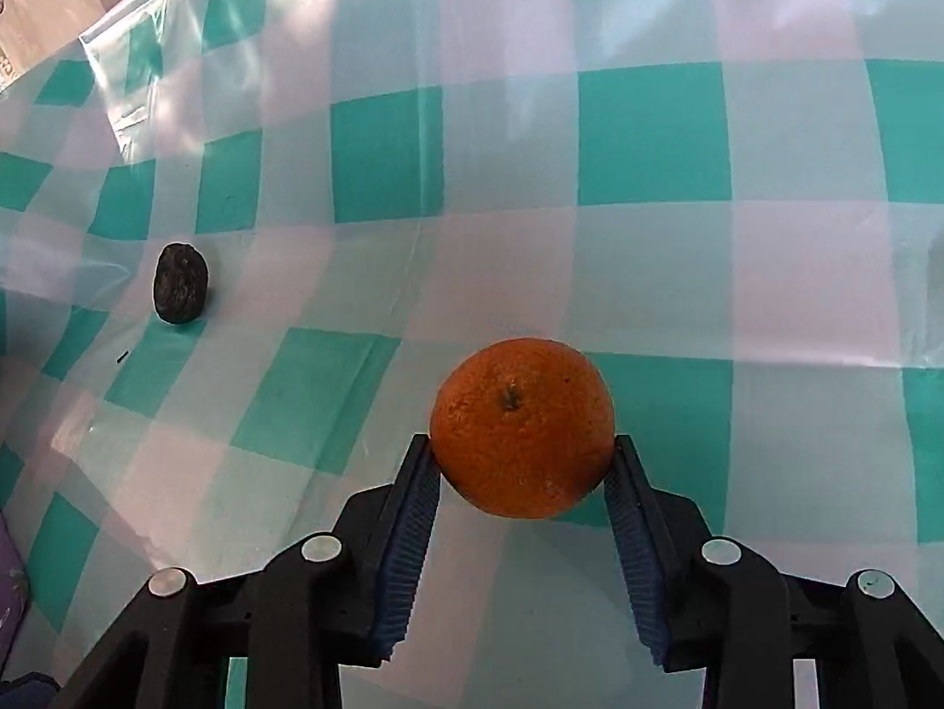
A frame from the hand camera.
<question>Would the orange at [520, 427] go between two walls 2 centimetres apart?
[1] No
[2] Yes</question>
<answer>[1]</answer>
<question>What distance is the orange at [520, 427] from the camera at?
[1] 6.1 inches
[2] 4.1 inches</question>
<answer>[2]</answer>
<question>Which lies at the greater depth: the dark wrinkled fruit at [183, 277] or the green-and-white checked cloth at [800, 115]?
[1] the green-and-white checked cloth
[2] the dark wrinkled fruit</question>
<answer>[2]</answer>
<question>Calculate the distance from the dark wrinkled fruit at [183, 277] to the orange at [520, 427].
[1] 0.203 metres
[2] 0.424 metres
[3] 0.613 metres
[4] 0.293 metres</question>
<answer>[1]</answer>
